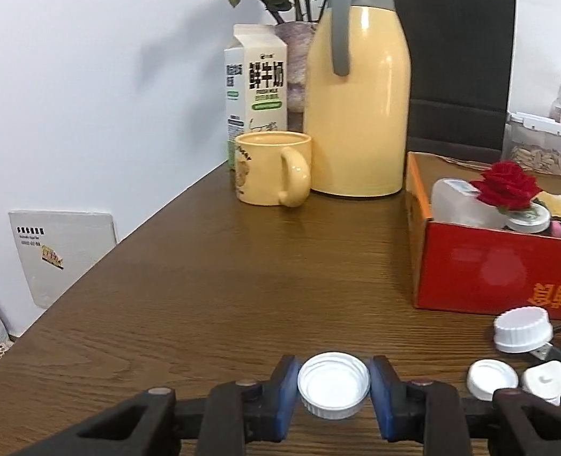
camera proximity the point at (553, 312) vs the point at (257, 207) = point at (553, 312)
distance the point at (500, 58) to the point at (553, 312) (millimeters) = 435
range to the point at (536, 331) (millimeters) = 202
